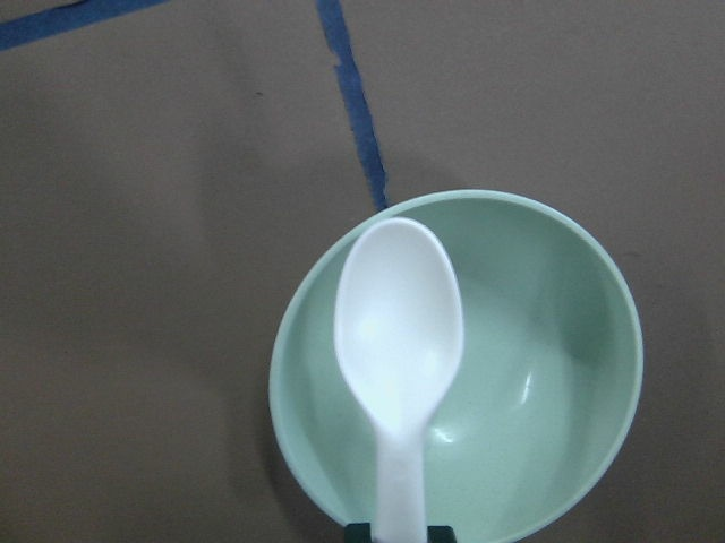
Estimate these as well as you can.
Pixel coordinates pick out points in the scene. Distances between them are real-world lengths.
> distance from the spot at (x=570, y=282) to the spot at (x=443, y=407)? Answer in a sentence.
In the real scene, the spot at (x=570, y=282) and the spot at (x=443, y=407) are separated by 7.9cm, point to point.
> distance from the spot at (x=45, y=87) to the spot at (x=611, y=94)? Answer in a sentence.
In the real scene, the spot at (x=45, y=87) and the spot at (x=611, y=94) are separated by 23.6cm, point to point.
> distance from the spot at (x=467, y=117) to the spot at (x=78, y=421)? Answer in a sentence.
In the real scene, the spot at (x=467, y=117) and the spot at (x=78, y=421) are separated by 21.5cm, point to point.
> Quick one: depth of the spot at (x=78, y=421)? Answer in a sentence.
The spot at (x=78, y=421) has a depth from the camera of 23.1cm.
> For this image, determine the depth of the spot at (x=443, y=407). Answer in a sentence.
The range from the camera to the spot at (x=443, y=407) is 23.5cm.
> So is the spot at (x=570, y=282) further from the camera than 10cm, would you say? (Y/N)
Y
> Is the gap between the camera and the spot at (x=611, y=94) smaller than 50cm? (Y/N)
Y
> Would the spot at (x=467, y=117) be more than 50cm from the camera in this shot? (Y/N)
N
